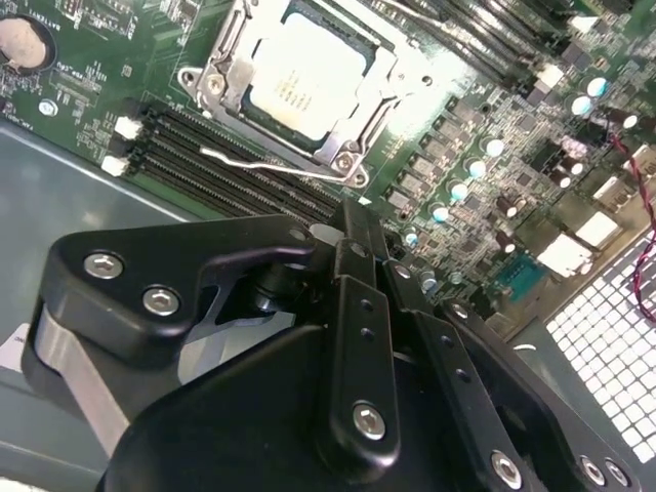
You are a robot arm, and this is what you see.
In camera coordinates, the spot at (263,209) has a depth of 21.9 cm.
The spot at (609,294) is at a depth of 18.8 cm.
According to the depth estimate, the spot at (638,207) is 19.3 cm from the camera.
